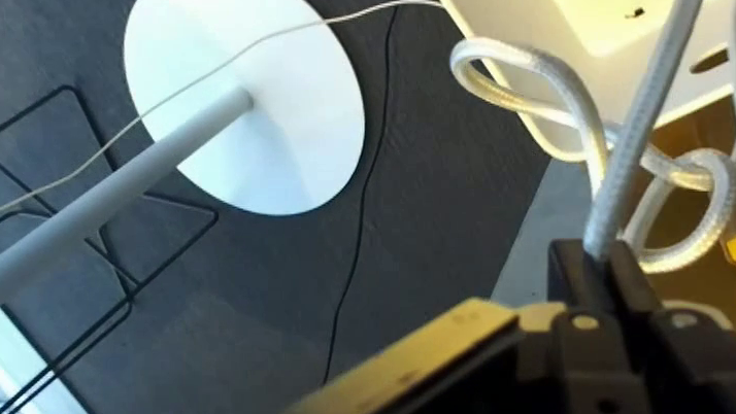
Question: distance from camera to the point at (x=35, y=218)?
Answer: 2.2 metres

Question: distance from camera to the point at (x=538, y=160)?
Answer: 1.5 metres

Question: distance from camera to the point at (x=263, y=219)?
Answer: 1.9 metres

